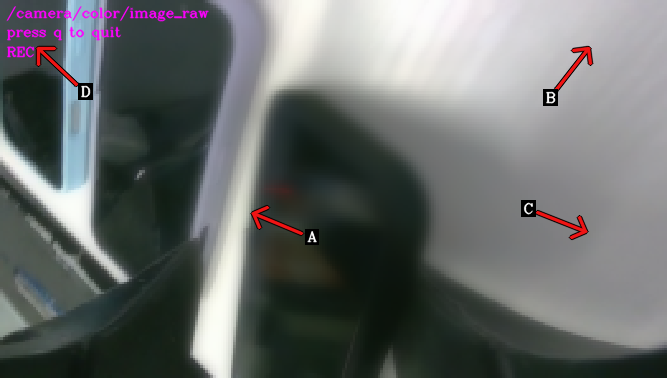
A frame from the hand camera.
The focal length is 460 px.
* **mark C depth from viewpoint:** 120 millimeters
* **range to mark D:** 208 millimeters
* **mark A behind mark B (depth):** 50 millimeters
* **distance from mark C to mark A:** 99 millimeters
